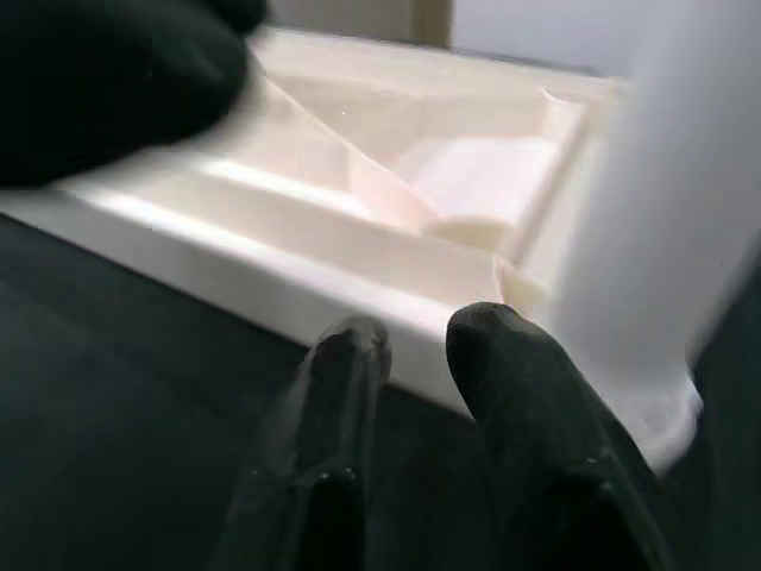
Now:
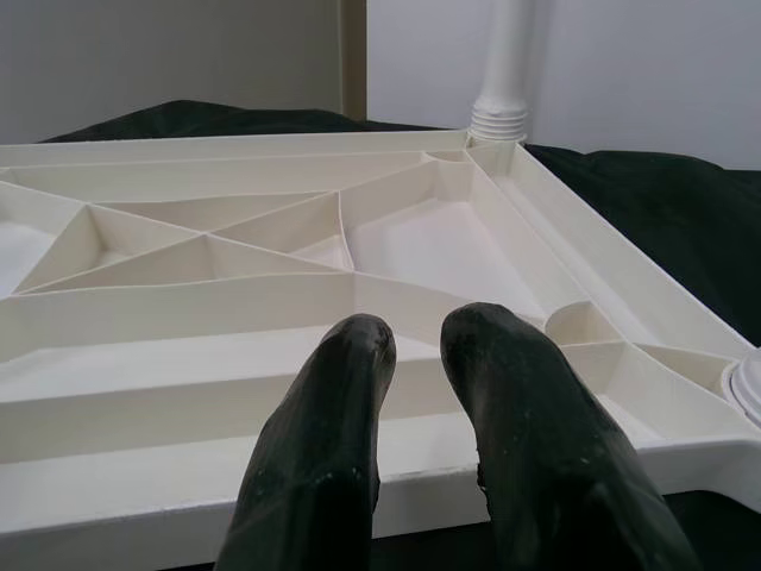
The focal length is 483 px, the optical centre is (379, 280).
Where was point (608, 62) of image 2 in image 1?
out of view
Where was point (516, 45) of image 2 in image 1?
out of view
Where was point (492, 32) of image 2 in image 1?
out of view
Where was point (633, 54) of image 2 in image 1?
out of view
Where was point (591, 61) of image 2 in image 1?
out of view
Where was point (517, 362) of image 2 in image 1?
on the gripper
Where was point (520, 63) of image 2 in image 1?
out of view
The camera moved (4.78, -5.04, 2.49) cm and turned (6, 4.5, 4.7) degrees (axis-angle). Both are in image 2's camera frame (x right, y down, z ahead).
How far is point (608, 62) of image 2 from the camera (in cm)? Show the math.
Same point in image 1: out of view, so can't triangulate
Depth ≈ 44.0 cm
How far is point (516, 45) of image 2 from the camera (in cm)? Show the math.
Same point in image 1: out of view, so can't triangulate
Depth ≈ 37.4 cm
